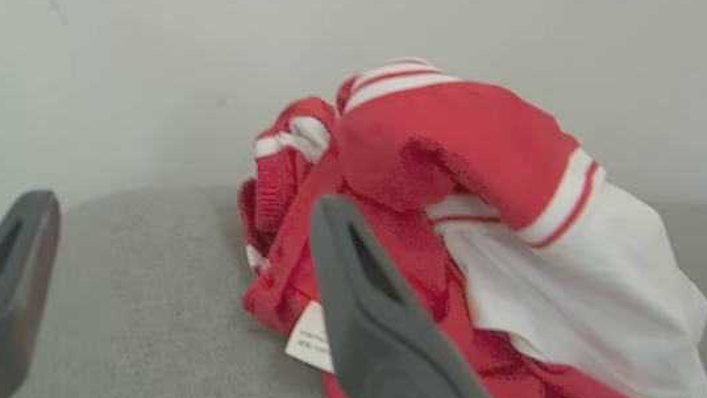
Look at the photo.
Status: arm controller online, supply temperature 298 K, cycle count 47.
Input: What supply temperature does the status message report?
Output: The reported supply temperature is 298 K.
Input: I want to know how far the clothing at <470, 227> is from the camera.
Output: Approximately 0.300 m
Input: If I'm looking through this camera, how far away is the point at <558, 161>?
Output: Approximately 0.278 m
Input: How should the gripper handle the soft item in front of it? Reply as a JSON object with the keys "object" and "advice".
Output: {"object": "garment", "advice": "Pinch a raised fold of the fabric, lift it slowly, and avoid pulling on the label."}
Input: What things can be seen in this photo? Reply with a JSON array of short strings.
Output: ["crumpled red and white garment", "white label", "grey surface", "pale wall", "dark gripper fingers"]
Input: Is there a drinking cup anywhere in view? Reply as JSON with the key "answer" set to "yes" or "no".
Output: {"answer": "no"}
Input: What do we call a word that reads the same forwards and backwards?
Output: A word that reads the same in both directions is called a palindrome.
